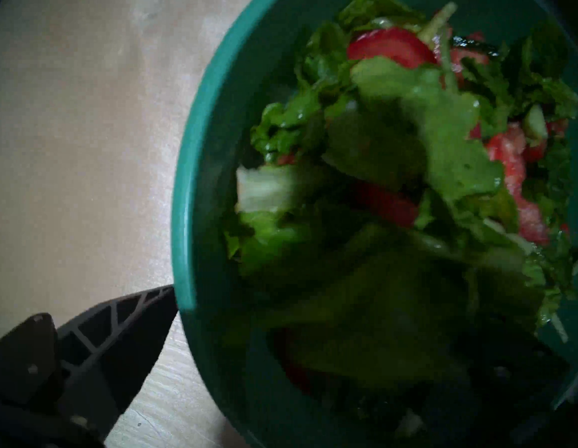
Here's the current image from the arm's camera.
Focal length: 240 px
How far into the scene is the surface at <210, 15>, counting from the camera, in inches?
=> 5.1 in or so.
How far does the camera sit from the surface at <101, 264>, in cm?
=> 14.0 cm or so.
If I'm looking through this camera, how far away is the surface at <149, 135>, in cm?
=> Close to 13.5 cm.
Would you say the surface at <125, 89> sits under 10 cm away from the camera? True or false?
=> False.
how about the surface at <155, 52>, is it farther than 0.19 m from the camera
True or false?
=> False.
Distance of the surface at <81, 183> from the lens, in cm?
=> Roughly 13.5 cm from the viewpoint.
